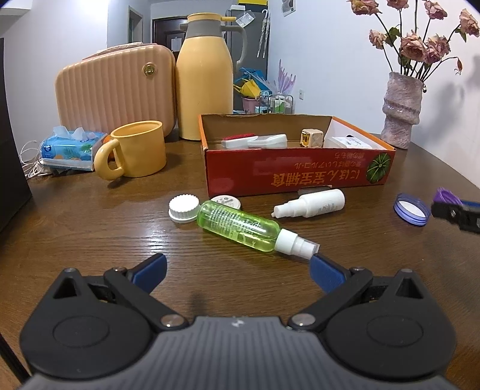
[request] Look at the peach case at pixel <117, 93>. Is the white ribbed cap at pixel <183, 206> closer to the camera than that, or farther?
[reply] closer
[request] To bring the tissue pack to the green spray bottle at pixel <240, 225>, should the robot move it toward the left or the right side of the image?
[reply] right
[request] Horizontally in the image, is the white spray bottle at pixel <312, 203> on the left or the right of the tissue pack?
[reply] right
